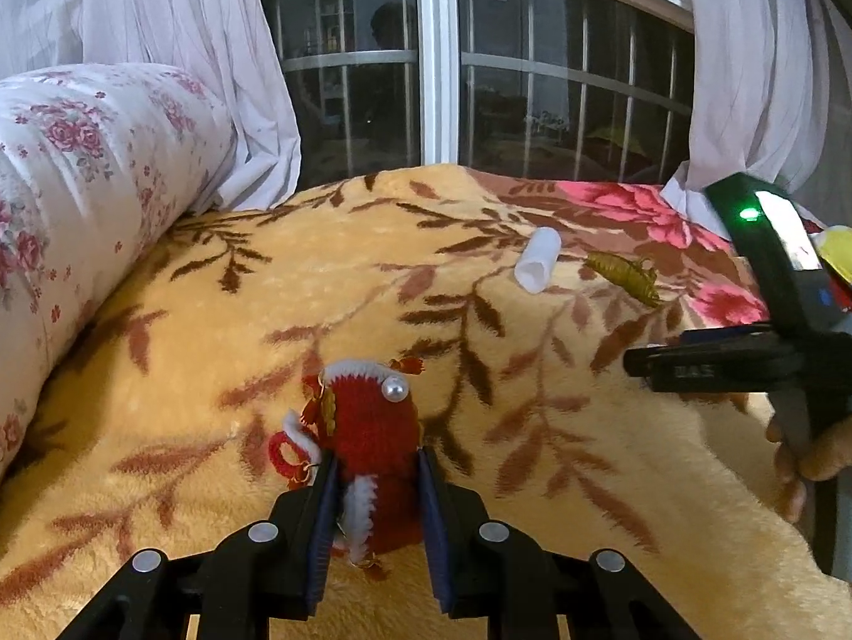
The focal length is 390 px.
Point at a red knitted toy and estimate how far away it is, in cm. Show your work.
Location: (358, 414)
Endpoints: (345, 360), (345, 551)
Span in the image = 551 - 360 = 191 px
Actual span ≈ 5.9 cm
Depth = focal length · actual span / span in the image = 390 · 5.9 / 191 = 12.0 cm
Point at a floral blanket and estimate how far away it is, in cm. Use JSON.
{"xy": [156, 420], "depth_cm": 20.3}
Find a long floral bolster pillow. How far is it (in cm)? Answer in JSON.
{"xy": [96, 148], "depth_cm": 19.7}
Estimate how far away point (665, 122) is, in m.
0.496
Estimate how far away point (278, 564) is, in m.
0.070
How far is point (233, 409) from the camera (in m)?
0.209
